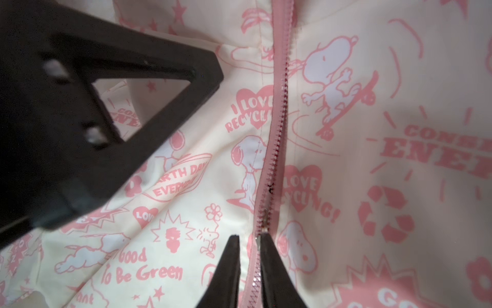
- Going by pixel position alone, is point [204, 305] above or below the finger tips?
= below
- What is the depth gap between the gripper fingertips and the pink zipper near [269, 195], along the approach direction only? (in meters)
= 0.026
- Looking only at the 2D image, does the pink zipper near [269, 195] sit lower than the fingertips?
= no
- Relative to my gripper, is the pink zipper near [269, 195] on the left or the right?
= right
